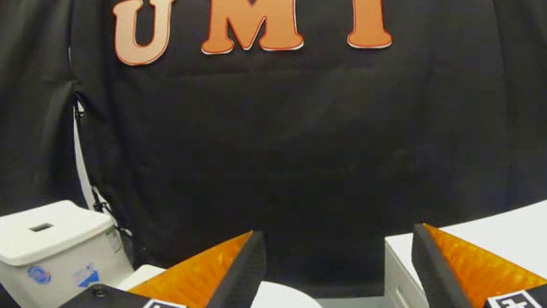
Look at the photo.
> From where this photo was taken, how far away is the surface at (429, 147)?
approx. 1031 mm
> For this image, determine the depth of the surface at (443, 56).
approx. 951 mm
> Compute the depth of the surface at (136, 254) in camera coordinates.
approx. 1627 mm
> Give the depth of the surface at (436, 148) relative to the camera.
approx. 1027 mm
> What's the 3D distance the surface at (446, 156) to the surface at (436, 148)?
approx. 62 mm
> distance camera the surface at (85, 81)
approx. 1195 mm
